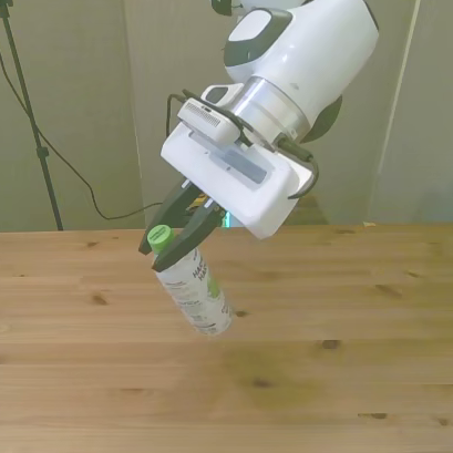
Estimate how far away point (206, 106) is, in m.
0.506
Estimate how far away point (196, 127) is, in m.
0.524
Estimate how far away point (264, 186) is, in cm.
42.3
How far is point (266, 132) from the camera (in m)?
0.442
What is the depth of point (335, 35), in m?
0.425
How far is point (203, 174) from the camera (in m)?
0.483
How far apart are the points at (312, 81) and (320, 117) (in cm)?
12.5
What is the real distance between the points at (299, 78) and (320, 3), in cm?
8.2
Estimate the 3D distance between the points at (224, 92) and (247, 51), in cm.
4.9
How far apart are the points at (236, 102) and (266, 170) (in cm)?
8.6
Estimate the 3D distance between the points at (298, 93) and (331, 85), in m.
0.036
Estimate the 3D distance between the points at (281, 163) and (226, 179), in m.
0.063
